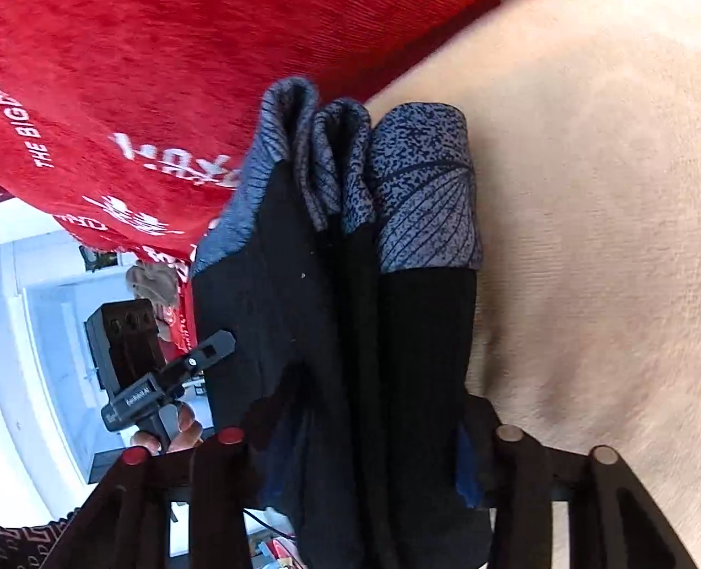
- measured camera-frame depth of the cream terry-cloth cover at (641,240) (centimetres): 6.3
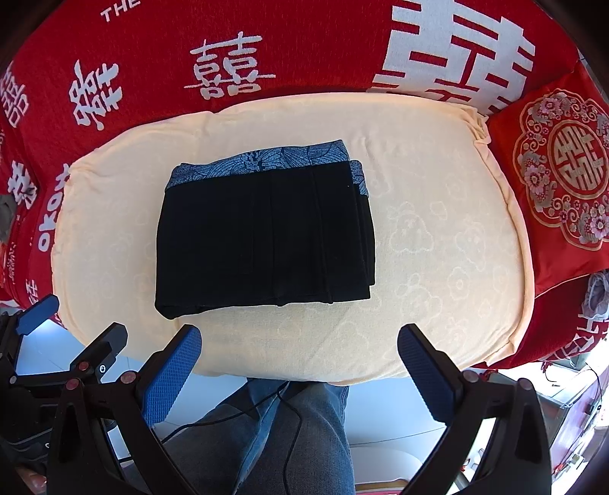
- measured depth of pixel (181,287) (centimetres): 25.6
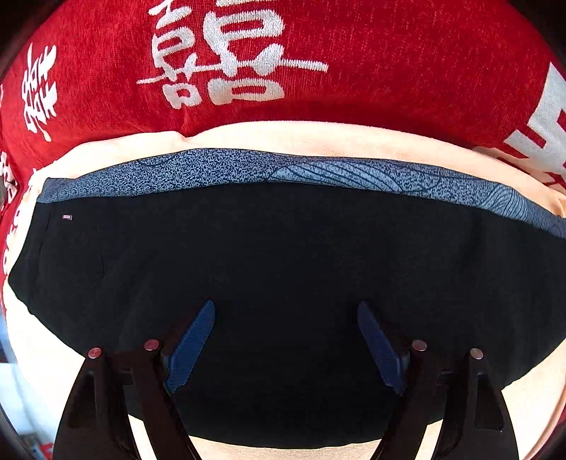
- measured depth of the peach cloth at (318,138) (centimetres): 15.9
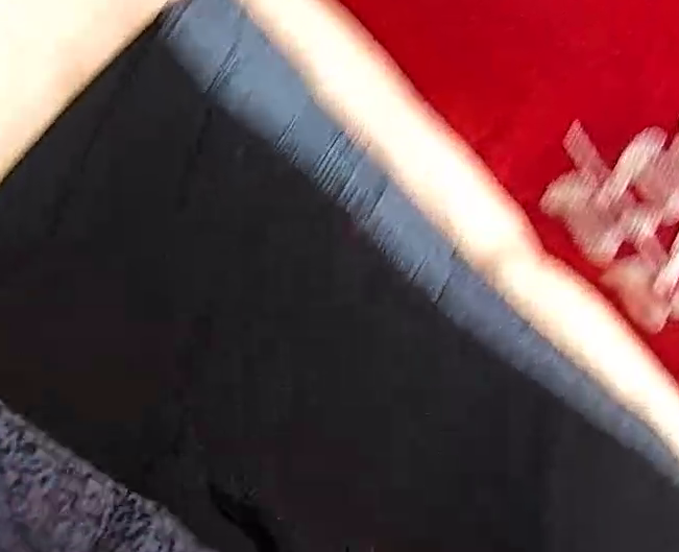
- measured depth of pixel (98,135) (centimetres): 22.1
